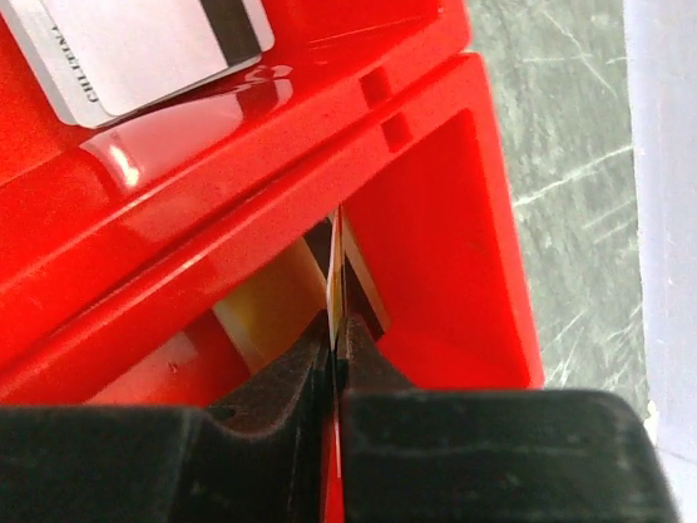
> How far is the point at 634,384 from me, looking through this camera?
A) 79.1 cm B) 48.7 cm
B
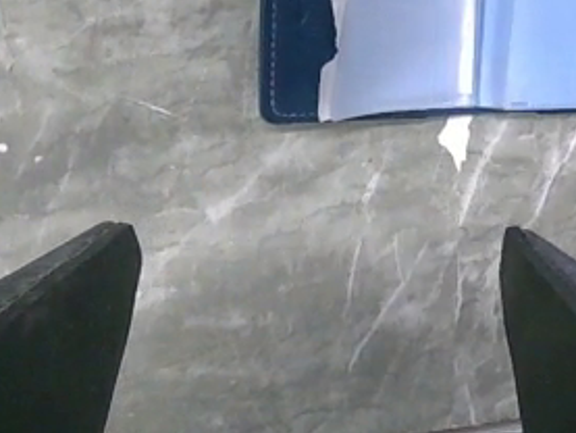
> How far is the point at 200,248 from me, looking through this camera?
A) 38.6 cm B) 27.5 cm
B
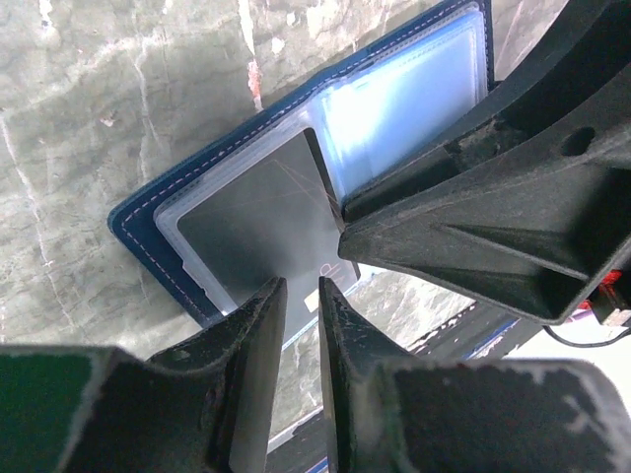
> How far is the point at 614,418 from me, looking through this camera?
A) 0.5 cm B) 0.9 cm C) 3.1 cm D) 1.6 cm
C
